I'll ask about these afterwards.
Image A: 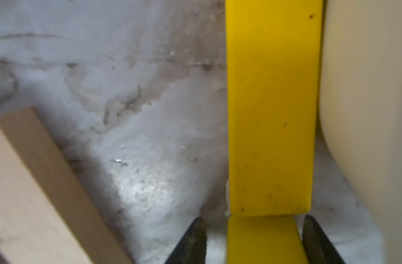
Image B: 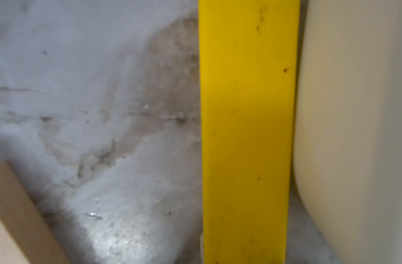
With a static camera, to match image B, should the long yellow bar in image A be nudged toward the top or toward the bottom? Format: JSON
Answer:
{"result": "toward the bottom"}
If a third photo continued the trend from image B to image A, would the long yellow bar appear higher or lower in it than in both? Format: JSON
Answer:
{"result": "higher"}
